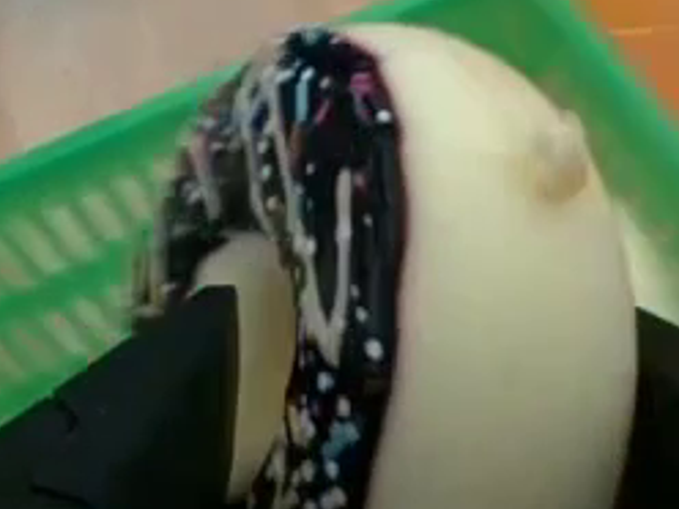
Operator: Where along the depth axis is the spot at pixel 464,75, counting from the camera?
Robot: Approx. 8 cm
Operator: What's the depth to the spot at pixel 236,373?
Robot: Approx. 10 cm
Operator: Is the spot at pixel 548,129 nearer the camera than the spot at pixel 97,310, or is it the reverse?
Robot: The spot at pixel 548,129
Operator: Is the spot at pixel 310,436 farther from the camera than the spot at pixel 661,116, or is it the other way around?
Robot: The spot at pixel 661,116
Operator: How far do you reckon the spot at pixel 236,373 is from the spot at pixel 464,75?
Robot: Approx. 4 cm
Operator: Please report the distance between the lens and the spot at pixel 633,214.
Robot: Approx. 14 cm
